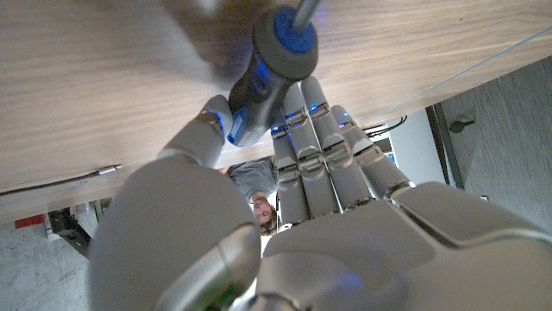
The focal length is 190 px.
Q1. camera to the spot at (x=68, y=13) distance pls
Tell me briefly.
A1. The camera is separated from the spot at (x=68, y=13) by 89 mm.

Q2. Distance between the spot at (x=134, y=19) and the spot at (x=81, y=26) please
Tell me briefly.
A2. The spot at (x=134, y=19) and the spot at (x=81, y=26) sit about 25 mm from each other.

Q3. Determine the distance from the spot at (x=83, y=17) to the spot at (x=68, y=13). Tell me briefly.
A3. The distance of the spot at (x=83, y=17) from the spot at (x=68, y=13) is about 5 mm.

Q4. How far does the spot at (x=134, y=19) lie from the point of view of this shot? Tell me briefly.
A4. In this image, the depth of the spot at (x=134, y=19) is roughly 100 mm.

